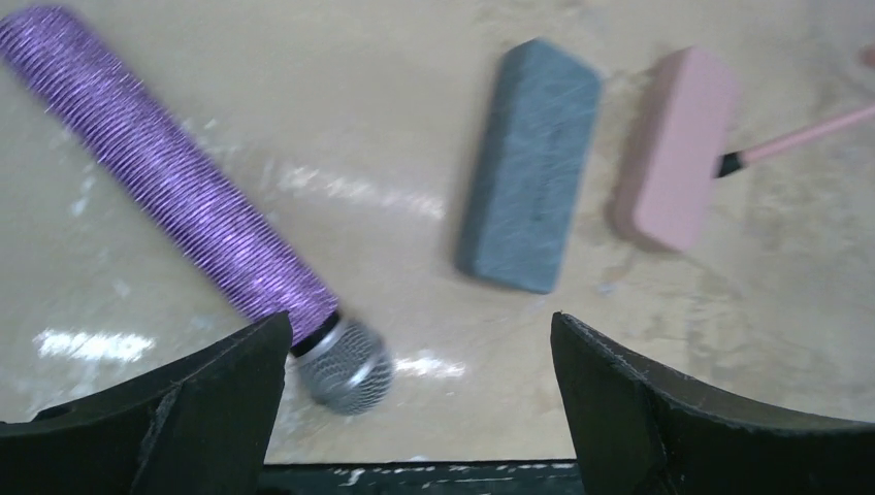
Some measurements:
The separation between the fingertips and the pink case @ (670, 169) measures 11.2 inches.
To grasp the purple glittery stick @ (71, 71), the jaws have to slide left.
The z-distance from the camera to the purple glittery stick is 7.3 inches.
